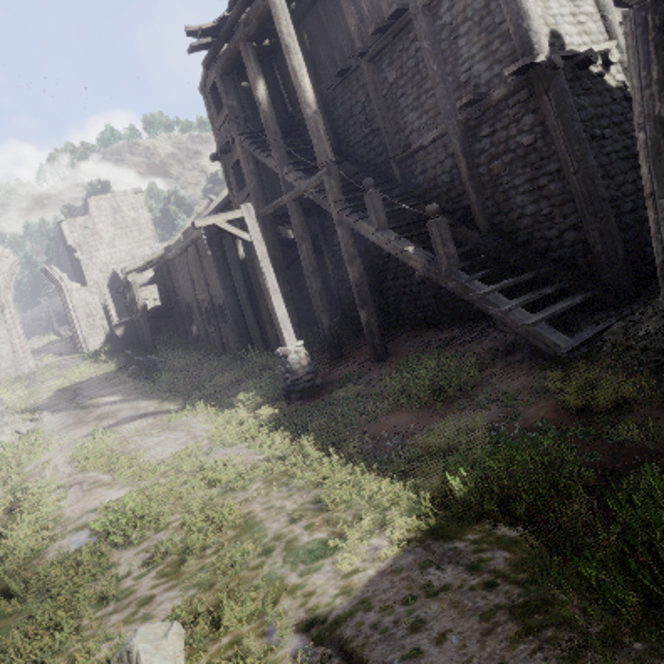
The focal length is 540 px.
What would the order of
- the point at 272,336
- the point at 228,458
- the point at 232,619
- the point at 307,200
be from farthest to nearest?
the point at 272,336
the point at 307,200
the point at 228,458
the point at 232,619

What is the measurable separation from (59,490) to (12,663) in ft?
19.8

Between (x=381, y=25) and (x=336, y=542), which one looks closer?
(x=336, y=542)

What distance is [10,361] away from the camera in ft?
119

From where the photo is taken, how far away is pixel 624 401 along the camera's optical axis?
6.98 meters

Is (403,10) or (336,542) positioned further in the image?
(403,10)

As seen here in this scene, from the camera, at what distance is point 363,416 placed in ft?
31.6

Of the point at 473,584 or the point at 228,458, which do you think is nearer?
the point at 473,584

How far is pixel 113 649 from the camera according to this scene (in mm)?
4856

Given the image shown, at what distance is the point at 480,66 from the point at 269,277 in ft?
21.8

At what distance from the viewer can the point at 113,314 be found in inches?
1561

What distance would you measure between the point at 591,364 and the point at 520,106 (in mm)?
5532

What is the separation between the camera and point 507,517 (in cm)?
510

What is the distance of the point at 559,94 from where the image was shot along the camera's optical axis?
987cm

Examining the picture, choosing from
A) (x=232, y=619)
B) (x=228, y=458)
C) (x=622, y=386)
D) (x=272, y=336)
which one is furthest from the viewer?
(x=272, y=336)

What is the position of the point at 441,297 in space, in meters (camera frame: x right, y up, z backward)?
(2.96, 0.99, -14.50)

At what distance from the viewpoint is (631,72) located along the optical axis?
659 centimetres

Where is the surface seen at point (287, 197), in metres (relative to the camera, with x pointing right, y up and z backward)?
(-1.31, 4.02, -15.45)

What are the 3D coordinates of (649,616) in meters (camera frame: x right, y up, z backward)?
(1.99, -1.76, -3.57)

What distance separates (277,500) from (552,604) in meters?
4.02

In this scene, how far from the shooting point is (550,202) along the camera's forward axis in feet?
35.8

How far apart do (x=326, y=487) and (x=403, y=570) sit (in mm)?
2344

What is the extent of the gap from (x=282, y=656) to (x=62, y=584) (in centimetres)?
374
